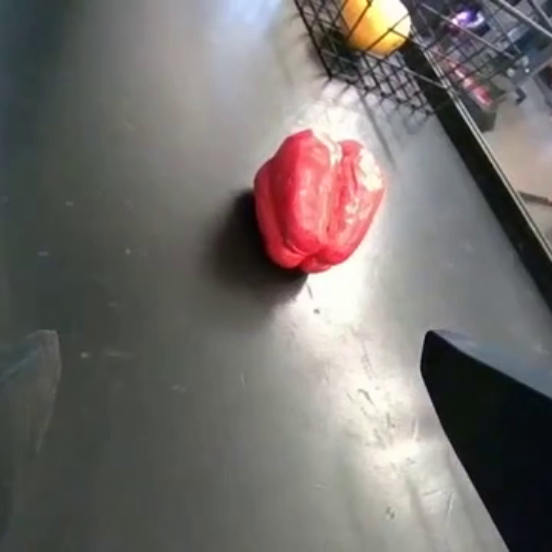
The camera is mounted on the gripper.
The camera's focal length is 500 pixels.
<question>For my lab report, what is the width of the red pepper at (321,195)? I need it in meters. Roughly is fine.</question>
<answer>Roughly 0.07 m</answer>
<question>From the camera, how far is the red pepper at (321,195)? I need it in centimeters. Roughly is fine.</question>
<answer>Roughly 27 cm</answer>
